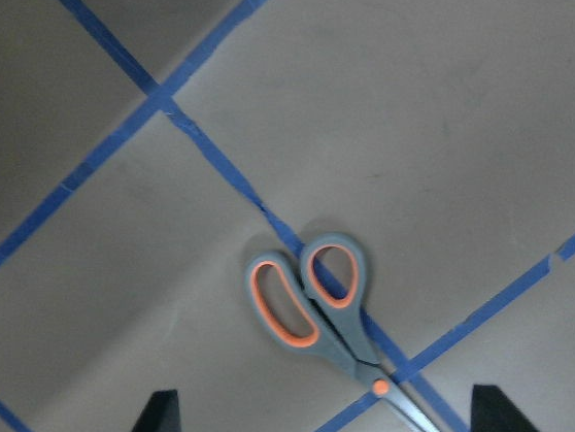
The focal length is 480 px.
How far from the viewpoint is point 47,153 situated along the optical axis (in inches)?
11.81

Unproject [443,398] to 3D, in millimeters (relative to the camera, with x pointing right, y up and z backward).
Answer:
(104, -122, -317)

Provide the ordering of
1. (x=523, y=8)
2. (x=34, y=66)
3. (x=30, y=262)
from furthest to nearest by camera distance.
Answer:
(x=30, y=262)
(x=34, y=66)
(x=523, y=8)

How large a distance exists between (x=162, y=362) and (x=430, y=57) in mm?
257

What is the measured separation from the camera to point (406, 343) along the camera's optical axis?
1.021 ft

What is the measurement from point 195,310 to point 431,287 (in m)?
0.15

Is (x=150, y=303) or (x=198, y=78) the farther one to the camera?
(x=150, y=303)

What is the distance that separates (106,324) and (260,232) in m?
0.12

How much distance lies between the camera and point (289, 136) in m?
0.29

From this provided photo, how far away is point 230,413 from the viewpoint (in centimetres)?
32.8

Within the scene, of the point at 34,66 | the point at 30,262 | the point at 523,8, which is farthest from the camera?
the point at 30,262

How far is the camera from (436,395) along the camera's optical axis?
1.039ft

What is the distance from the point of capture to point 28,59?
0.29 metres

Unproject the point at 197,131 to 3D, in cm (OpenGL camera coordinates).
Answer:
(-5.5, 5.1, -29.2)

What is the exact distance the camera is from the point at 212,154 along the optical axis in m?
0.29

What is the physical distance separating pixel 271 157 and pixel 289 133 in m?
0.02

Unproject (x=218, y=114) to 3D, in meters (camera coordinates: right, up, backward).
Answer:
(-0.041, 0.061, -0.290)

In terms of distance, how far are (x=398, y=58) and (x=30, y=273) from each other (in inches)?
10.62

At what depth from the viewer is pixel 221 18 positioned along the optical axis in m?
0.28

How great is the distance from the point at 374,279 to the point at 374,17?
157 millimetres

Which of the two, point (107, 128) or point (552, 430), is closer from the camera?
point (107, 128)

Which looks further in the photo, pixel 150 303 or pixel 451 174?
pixel 150 303

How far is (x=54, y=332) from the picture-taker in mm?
323
